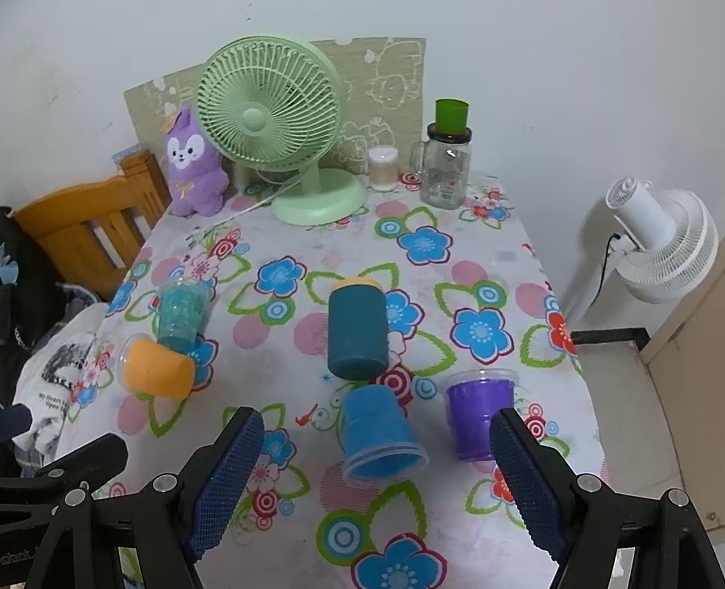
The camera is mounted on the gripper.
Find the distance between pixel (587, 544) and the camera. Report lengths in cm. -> That's 4.6 cm.
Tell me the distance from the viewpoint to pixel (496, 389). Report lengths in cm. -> The camera is 28.7 cm from pixel (496, 389).
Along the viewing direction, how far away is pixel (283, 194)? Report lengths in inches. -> Around 23.9 in.
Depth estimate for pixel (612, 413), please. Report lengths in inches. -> Maybe 38.5 in.
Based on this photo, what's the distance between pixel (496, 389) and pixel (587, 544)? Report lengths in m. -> 0.254 m
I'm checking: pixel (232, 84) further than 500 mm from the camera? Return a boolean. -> False
